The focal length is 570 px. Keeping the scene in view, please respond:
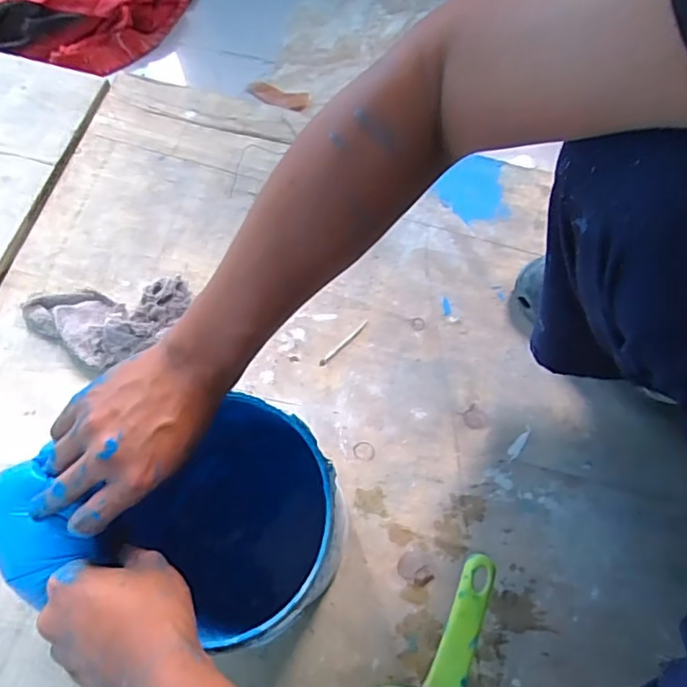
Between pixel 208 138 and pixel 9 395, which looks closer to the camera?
pixel 9 395

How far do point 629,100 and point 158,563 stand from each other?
38.9cm

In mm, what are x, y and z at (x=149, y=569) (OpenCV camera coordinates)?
(-133, 155, 392)

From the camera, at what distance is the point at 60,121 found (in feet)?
2.45

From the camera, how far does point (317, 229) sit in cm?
36.3

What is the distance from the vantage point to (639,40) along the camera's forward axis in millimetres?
226

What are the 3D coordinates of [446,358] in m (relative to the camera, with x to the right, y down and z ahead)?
(0.119, 0.017, 0.659)

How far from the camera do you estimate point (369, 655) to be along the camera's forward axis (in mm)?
551

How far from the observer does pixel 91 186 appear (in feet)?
2.37

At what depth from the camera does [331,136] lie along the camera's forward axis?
1.079 feet

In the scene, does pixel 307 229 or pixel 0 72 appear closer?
pixel 307 229

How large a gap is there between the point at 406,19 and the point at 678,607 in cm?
89.6

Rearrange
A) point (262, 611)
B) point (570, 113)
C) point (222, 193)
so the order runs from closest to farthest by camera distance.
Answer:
point (570, 113) → point (262, 611) → point (222, 193)

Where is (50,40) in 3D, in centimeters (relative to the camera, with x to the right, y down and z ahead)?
(-43.9, -45.4, 85.9)

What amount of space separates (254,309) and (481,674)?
425 mm

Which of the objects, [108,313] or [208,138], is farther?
[208,138]

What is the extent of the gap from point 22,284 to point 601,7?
2.148ft

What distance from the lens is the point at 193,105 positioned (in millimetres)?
766

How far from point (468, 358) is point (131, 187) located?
470 mm

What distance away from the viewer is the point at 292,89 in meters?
0.89

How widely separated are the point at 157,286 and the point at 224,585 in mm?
332

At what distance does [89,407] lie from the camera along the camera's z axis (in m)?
0.38

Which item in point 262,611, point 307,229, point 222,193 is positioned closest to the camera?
point 307,229
